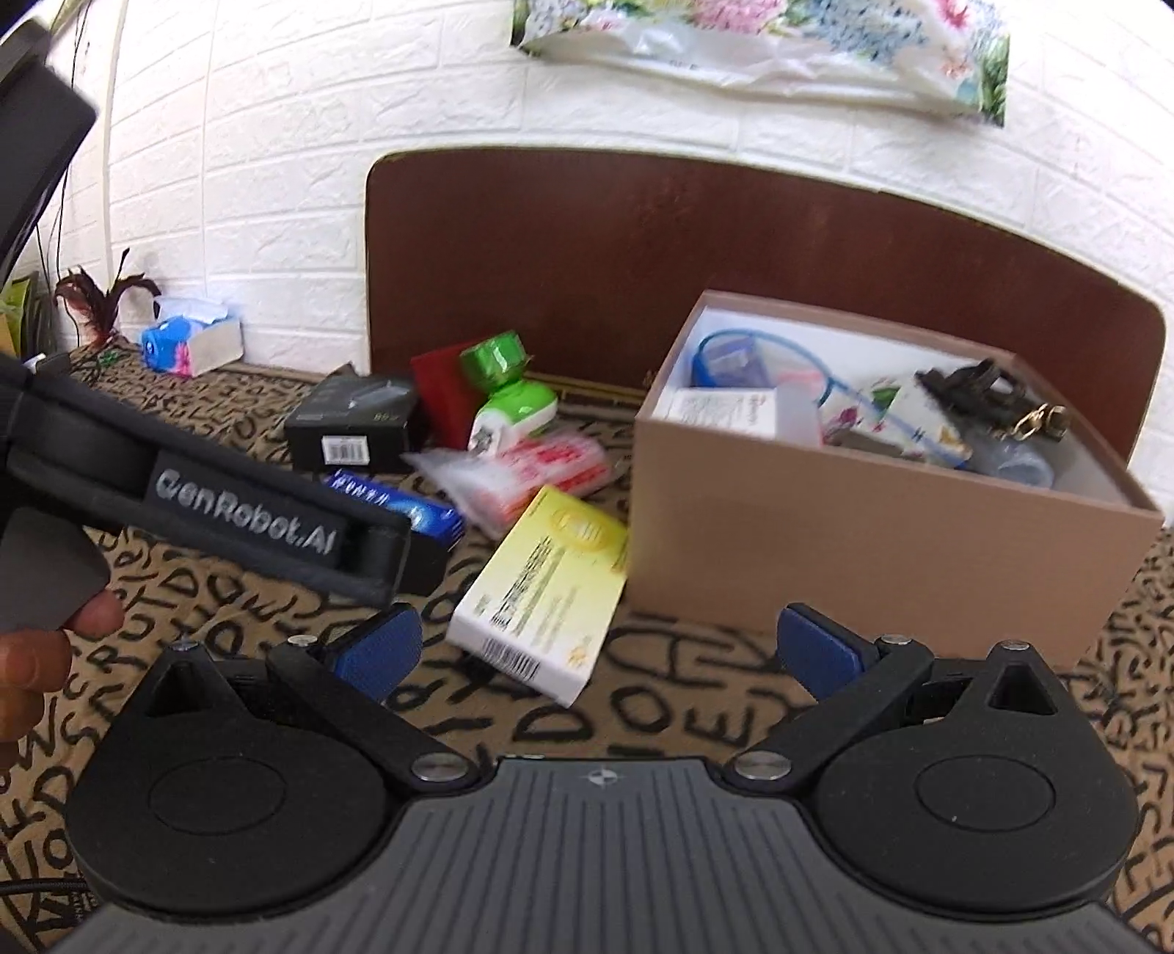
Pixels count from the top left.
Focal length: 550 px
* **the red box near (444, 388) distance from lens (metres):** 0.398
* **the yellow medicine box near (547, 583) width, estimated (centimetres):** 6.6
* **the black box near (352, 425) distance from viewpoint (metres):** 0.369
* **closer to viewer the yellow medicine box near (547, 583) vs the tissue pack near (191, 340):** yellow medicine box
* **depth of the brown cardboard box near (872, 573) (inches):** 9.6
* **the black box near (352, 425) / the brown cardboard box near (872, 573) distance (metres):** 0.348
